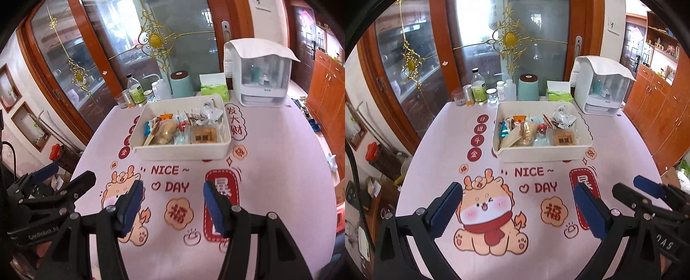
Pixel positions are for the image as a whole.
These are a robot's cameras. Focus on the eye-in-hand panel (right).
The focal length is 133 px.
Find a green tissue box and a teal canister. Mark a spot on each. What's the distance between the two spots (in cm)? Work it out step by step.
Green tissue box: at (558, 92), depth: about 60.4 cm
Teal canister: at (528, 87), depth: about 58.6 cm
Difference across the image: about 15.2 cm
Depth difference = 60.4 - 58.6 = 1.8 cm
Distance = sqrt(difference across the image^2 + depth difference^2) = sqrt(15.2^2 + 1.8^2) = 15.3 cm
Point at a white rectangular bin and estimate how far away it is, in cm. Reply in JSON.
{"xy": [539, 154], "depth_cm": 39.3}
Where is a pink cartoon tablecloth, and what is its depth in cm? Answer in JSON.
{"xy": [517, 215], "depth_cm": 32.7}
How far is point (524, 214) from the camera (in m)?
0.328
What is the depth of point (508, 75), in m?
0.647
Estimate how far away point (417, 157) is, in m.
0.457
